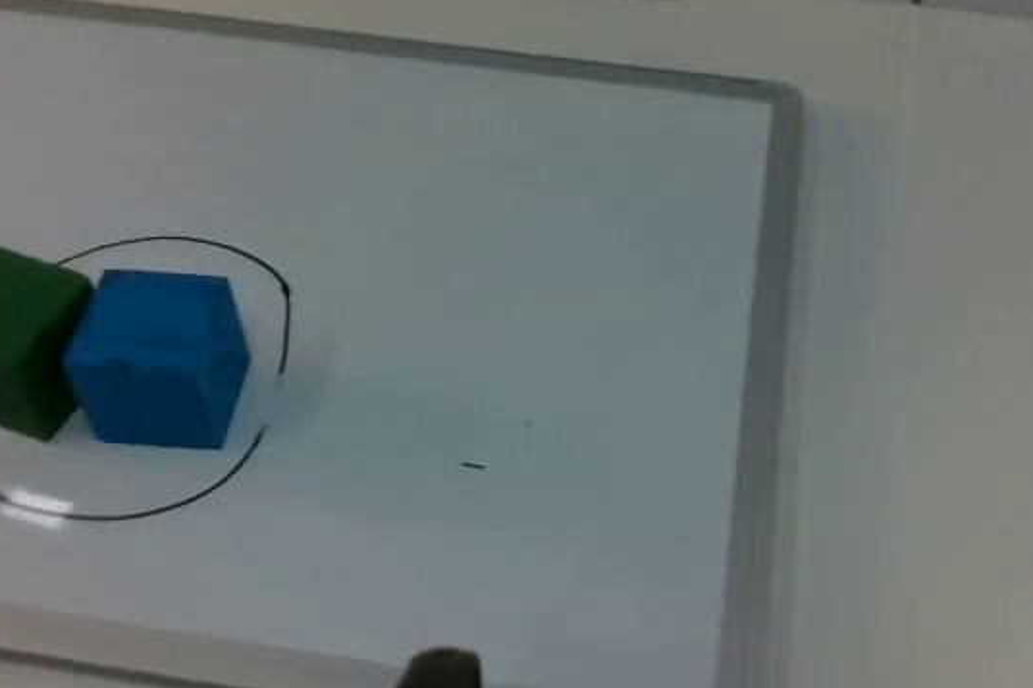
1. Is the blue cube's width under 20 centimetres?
yep
